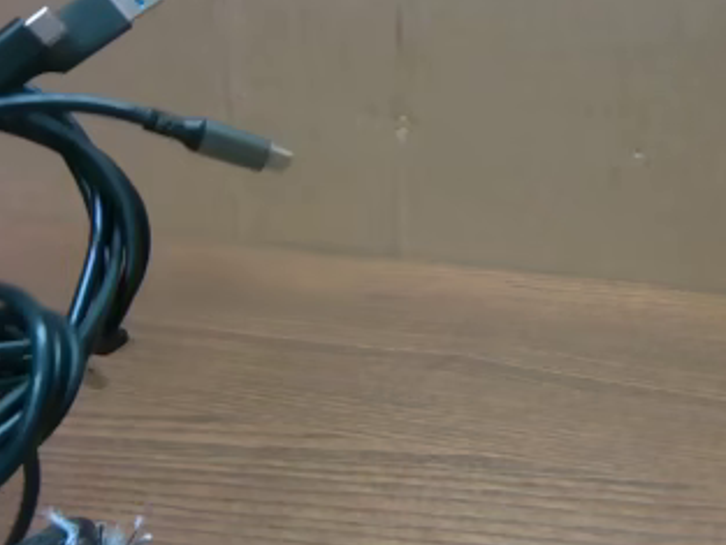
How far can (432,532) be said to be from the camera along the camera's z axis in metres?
0.358

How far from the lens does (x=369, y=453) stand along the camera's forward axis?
41.8 centimetres

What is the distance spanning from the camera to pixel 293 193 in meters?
0.682

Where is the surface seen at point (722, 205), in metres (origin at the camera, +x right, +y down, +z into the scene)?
(0.287, -0.054, 0.563)

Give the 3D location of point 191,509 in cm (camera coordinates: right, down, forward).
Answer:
(-8.1, 11.5, 38.4)

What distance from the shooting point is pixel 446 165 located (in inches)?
24.72

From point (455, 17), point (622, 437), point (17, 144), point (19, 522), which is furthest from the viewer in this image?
point (17, 144)

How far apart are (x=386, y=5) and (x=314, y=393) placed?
312 mm

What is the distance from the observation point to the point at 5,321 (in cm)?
20.8

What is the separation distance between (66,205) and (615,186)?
1.656ft

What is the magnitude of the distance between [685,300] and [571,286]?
93 millimetres

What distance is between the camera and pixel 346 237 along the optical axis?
68.1cm

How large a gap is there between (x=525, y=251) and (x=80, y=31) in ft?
1.502

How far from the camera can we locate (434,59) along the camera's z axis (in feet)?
1.965

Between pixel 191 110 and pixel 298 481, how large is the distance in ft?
1.290

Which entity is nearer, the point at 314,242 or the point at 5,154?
the point at 314,242

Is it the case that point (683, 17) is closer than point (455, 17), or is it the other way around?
point (683, 17)

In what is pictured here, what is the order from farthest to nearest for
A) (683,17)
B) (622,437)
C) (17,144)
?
(17,144) > (683,17) > (622,437)

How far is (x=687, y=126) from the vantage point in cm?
55.2

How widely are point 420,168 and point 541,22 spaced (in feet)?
0.505

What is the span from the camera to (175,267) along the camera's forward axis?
65.4 centimetres

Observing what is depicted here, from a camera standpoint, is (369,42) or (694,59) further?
(369,42)

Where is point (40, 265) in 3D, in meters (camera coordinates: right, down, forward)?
(-0.255, -0.005, 0.664)
